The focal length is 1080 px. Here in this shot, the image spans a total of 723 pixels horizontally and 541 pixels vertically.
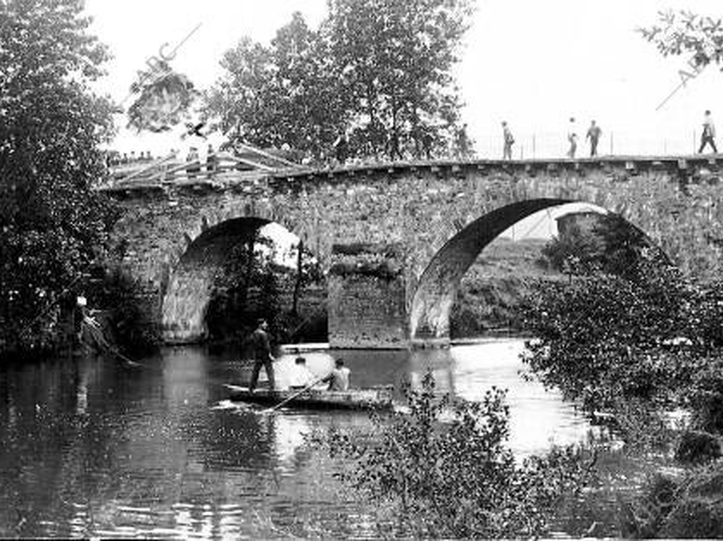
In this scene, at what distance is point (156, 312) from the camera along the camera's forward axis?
3838 cm

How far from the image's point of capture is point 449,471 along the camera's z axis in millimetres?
9236

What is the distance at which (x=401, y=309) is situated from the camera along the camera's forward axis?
33.8m

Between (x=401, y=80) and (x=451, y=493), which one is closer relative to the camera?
(x=451, y=493)

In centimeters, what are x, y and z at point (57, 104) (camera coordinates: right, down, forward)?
(-865, -474, 3073)

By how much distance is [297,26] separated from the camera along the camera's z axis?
45.3m

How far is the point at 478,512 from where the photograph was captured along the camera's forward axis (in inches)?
350

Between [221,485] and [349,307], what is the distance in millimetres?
21396

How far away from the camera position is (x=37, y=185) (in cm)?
3077

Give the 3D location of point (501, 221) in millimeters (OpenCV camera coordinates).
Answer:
(4334, -1525, 33617)

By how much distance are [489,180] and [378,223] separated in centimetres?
418

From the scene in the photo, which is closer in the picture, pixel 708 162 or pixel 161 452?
pixel 161 452

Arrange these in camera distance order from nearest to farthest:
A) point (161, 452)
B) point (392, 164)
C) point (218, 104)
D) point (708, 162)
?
point (161, 452) → point (708, 162) → point (392, 164) → point (218, 104)

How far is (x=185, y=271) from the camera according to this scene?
1536 inches

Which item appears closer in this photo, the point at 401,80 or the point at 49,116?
the point at 49,116

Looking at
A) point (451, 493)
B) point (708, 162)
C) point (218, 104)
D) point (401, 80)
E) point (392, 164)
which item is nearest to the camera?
point (451, 493)

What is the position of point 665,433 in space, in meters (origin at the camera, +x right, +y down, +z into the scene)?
(4.10, 2.20, 14.68)

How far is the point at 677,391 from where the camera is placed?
588 inches

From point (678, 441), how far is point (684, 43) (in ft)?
16.1

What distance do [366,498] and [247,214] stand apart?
25379 millimetres

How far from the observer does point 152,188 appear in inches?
1496

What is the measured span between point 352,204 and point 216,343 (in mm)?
8928

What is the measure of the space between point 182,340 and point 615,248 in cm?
1616
